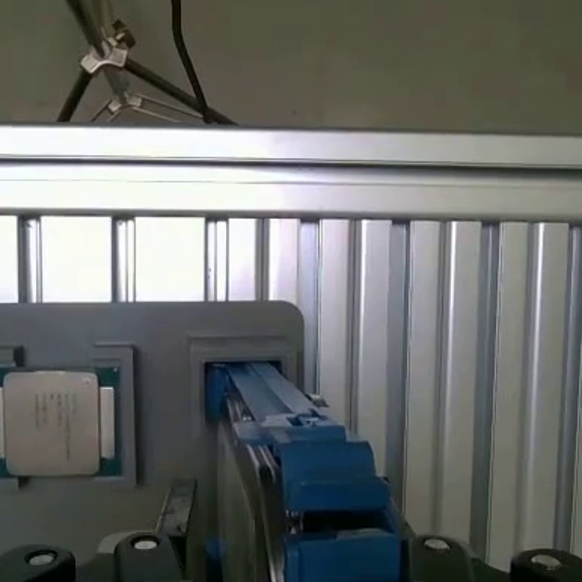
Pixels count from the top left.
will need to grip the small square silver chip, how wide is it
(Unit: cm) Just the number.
3.7

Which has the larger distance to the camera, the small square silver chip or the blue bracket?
small square silver chip

